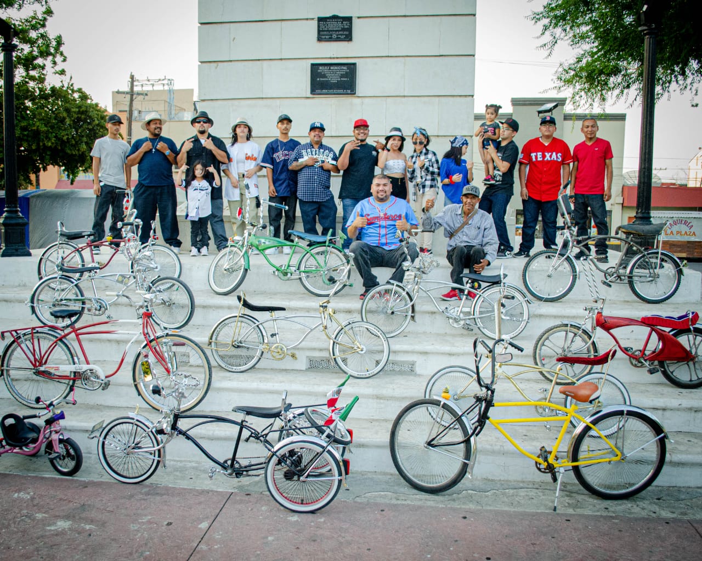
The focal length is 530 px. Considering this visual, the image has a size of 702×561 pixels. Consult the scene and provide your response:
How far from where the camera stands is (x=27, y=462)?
4945 millimetres

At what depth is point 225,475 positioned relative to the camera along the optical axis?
4766mm

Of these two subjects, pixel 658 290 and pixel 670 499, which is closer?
pixel 670 499

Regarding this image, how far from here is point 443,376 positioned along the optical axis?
16.9ft

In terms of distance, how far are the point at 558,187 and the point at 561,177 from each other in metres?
0.26

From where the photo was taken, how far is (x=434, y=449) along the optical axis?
14.5 ft

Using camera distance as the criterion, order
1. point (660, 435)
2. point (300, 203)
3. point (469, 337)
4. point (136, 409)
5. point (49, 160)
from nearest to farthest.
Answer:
point (660, 435) → point (136, 409) → point (469, 337) → point (300, 203) → point (49, 160)

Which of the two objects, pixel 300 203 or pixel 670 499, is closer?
pixel 670 499

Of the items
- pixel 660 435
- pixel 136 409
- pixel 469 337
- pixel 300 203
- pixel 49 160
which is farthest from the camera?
pixel 49 160

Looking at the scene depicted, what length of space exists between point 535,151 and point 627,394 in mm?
4647

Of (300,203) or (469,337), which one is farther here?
(300,203)

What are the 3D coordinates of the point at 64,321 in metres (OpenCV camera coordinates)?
(-3.39, 0.48, 6.32)

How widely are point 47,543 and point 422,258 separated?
4.86 meters

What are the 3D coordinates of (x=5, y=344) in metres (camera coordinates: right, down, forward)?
(-4.09, 0.76, 6.33)

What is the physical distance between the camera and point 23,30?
20.2m

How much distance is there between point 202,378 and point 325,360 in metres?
1.38

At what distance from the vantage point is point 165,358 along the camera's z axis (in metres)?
5.35

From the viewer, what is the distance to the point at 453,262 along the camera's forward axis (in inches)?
278

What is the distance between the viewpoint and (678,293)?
7.17 meters

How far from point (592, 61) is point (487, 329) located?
7.47 meters

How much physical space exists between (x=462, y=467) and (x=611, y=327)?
2208mm

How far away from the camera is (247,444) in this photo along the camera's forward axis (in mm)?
4969

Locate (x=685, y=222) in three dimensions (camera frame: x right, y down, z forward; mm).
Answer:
(10315, -1799, 16438)
